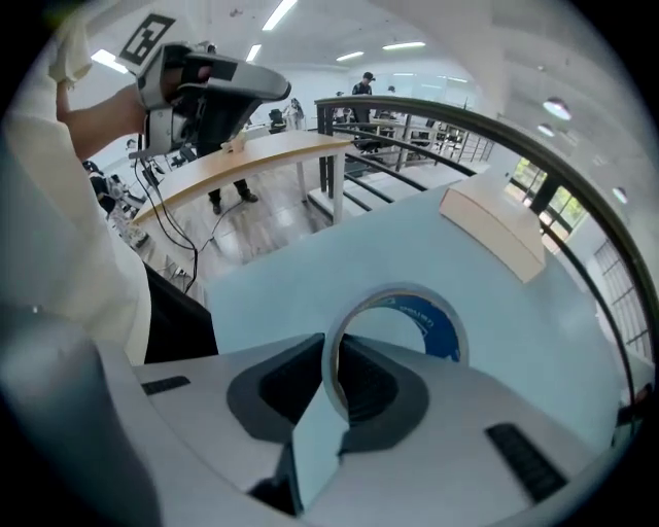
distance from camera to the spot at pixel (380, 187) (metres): 1.694
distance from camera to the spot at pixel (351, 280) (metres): 0.198
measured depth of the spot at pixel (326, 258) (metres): 0.221
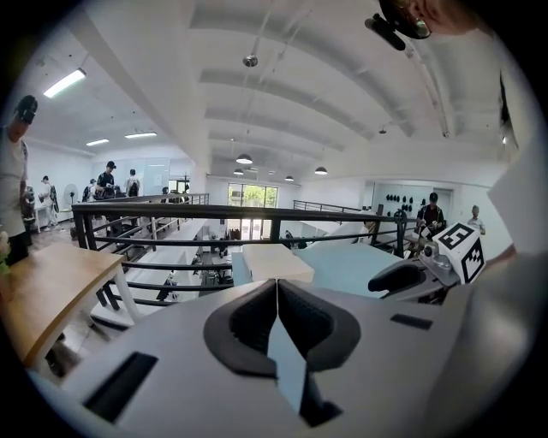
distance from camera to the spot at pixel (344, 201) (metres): 5.080
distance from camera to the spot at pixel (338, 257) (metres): 0.757
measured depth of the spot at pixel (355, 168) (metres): 4.412
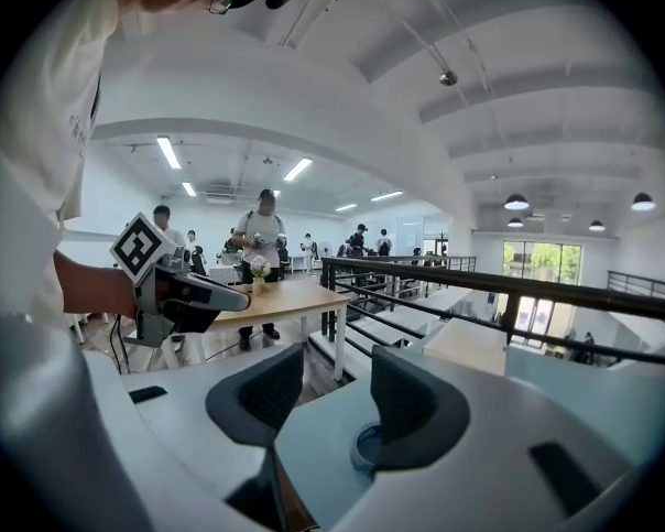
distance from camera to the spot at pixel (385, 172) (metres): 1.979
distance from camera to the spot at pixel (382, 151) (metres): 1.916
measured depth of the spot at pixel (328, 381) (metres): 1.216
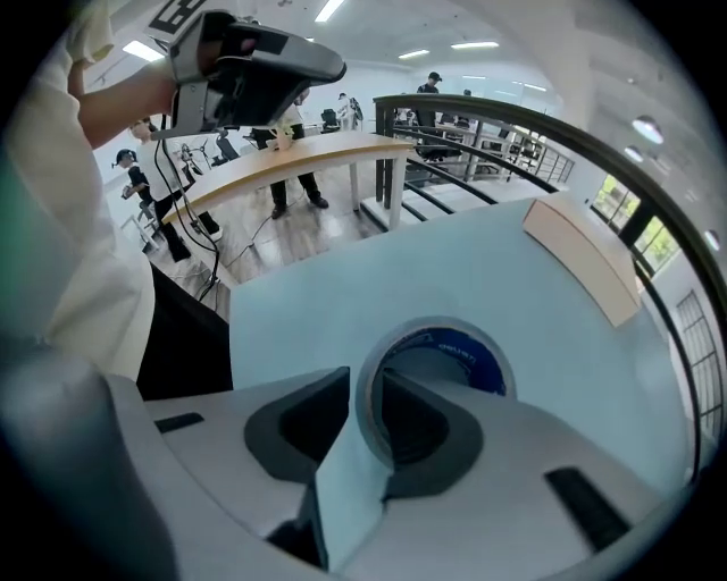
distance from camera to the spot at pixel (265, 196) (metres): 2.065
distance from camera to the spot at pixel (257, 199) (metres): 2.058
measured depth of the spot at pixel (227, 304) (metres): 1.111
